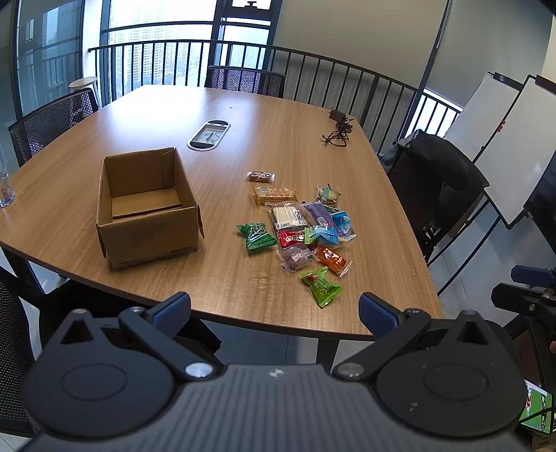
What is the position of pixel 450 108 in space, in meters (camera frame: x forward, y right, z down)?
(1.721, 1.560, -1.113)

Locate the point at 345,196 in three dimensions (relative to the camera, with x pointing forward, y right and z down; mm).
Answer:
(651, 182, -96)

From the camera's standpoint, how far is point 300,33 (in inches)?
63.48

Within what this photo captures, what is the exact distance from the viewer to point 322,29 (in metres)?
1.560

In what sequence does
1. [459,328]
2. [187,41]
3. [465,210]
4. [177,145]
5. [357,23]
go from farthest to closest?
1. [187,41]
2. [357,23]
3. [465,210]
4. [177,145]
5. [459,328]

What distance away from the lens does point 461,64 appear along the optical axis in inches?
58.73

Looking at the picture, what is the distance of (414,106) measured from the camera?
180.4 cm

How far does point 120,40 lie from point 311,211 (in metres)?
2.771

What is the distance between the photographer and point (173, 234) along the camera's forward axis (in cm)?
37.3

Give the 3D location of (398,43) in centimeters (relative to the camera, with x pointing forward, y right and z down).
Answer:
(152.3, 100.8, -155.1)

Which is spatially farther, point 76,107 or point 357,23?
point 357,23

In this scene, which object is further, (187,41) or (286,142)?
(187,41)

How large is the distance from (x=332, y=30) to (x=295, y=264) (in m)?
2.043

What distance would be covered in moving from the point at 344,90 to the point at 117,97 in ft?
7.034

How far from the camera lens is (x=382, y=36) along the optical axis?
151.1 centimetres

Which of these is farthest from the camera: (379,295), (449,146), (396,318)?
(449,146)

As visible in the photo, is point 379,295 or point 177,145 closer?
point 379,295

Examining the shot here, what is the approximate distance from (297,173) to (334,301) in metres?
0.387

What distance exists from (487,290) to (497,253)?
243 millimetres

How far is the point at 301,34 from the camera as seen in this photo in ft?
5.296

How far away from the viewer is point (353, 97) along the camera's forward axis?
185.1 cm

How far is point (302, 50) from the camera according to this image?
1.698 meters

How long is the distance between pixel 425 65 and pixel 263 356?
244.8cm
